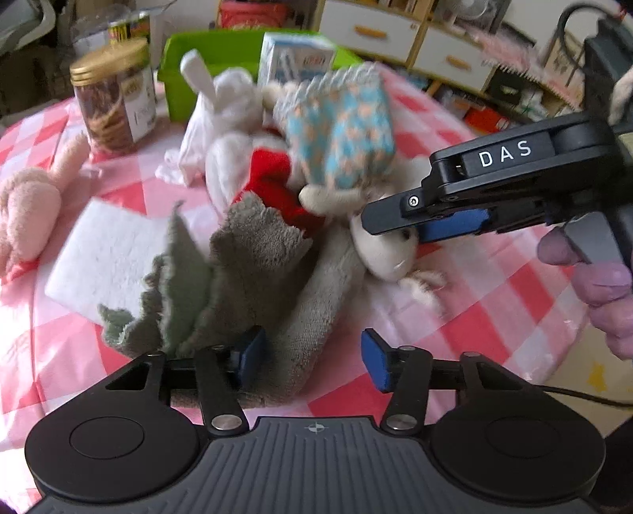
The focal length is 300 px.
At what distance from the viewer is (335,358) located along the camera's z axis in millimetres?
177

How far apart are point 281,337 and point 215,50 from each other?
45.7 centimetres

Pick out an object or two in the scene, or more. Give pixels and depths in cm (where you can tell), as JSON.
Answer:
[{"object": "towel", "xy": [237, 269], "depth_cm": 14.8}, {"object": "plush", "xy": [28, 206]}, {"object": "jar", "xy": [112, 94], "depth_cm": 18.8}]

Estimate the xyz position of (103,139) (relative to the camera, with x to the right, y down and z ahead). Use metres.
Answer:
(-0.214, -0.129, 0.221)

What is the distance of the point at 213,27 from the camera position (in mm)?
870

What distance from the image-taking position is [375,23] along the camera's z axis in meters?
0.783

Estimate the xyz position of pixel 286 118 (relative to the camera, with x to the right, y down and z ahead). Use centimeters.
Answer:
(-1.8, -9.1, 16.5)

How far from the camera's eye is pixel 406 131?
358 millimetres

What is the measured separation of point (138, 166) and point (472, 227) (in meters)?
0.291

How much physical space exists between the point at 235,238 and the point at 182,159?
0.113 m

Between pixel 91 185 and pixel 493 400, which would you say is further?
pixel 91 185

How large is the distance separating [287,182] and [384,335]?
0.116m

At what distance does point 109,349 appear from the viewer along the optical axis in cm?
15.0

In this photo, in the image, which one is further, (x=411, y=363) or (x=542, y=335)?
(x=542, y=335)

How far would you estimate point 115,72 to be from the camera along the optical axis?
0.172 meters

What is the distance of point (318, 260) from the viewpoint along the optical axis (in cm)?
19.4

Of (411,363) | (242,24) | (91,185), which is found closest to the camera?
(411,363)

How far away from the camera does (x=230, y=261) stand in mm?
144
